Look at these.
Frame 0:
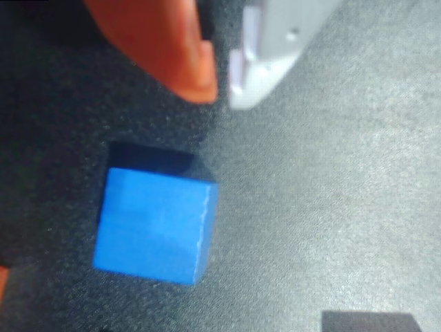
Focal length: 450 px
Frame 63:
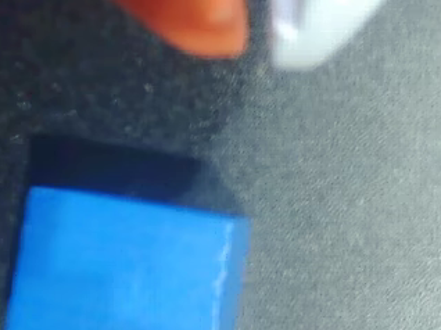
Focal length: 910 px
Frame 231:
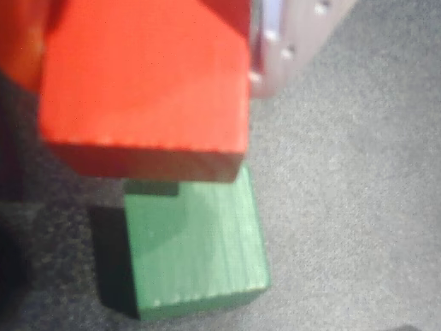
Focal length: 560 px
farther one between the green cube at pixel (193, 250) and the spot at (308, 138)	the spot at (308, 138)
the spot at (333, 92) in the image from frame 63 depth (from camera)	4.4 inches
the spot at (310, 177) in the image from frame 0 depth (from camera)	4.3 inches
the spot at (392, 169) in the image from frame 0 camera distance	4.2 inches
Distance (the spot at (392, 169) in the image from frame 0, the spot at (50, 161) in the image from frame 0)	3.4 inches
